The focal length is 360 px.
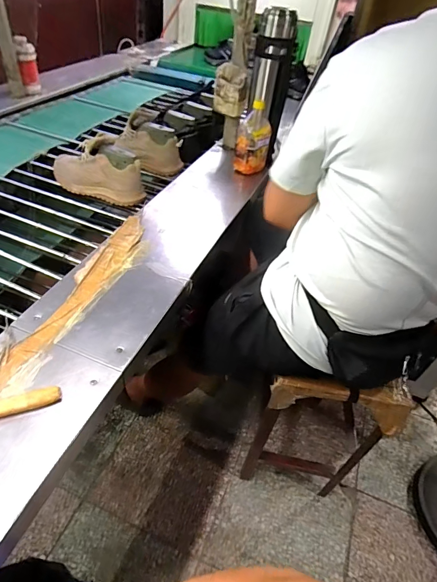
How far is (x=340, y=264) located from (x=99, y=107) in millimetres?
1589

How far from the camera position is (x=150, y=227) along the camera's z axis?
91.8 cm

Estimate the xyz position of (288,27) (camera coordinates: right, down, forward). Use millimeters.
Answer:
(189, -715, 1058)

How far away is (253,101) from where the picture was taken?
3.804 ft

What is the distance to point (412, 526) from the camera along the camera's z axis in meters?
1.12

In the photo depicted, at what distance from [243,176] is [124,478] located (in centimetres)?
104.2

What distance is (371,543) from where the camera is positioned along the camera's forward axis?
1.06 meters

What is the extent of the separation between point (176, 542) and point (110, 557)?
187mm

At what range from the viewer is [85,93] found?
5.788 ft

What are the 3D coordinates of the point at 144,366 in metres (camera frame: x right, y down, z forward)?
(-0.293, 0.301, 1.401)

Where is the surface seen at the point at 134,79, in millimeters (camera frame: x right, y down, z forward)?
(-451, -1128, 2014)

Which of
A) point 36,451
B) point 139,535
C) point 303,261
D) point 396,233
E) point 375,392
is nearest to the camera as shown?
point 36,451

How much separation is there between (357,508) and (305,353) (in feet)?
2.58

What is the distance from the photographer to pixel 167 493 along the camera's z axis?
3.596 feet

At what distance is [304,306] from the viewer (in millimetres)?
669

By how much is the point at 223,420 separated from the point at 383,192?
997 millimetres

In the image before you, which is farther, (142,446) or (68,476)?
(142,446)

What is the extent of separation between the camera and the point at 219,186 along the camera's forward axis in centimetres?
123.3

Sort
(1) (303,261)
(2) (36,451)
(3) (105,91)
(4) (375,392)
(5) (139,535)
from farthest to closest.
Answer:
(3) (105,91) → (5) (139,535) → (4) (375,392) → (1) (303,261) → (2) (36,451)

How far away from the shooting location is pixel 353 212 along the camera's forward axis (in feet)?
1.97

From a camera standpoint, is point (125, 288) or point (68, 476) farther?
point (68, 476)

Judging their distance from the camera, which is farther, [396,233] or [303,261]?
[303,261]

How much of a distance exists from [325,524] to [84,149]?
1315mm
